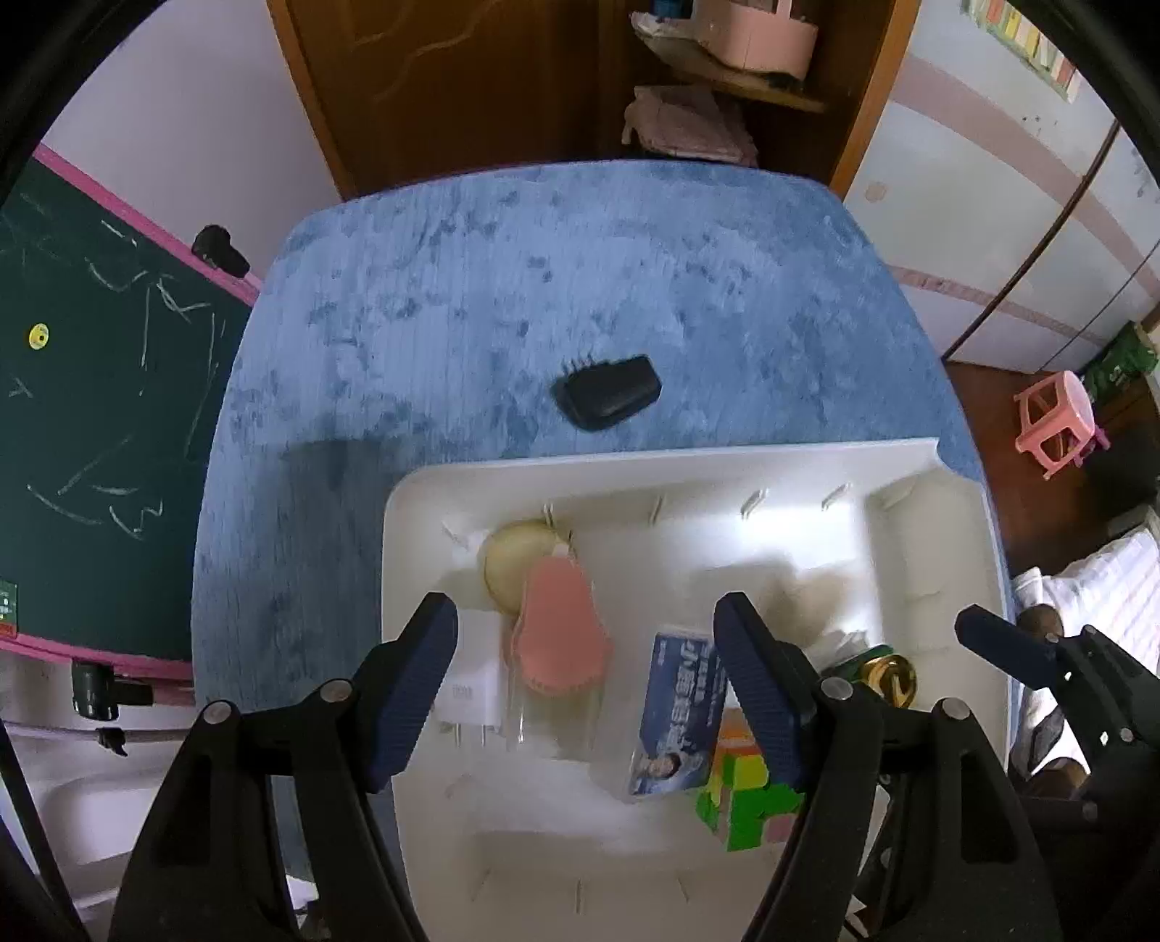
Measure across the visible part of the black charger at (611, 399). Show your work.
Real span: about 4.1 cm
Opposite edges: (593, 363), (623, 421)
Span in pixels = sqrt((623 - 593)^2 + (421 - 363)^2) = 65 px
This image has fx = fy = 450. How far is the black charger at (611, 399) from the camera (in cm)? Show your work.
Depth = focal length * real span / span in pixels = 450 * 4.1 / 65 = 28.4 cm
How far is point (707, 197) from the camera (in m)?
0.368
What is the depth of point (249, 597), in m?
0.240
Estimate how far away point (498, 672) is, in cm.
18.5
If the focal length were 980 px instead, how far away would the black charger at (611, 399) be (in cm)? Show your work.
Depth = focal length * real span / span in pixels = 980 * 4.1 / 65 = 61.8 cm
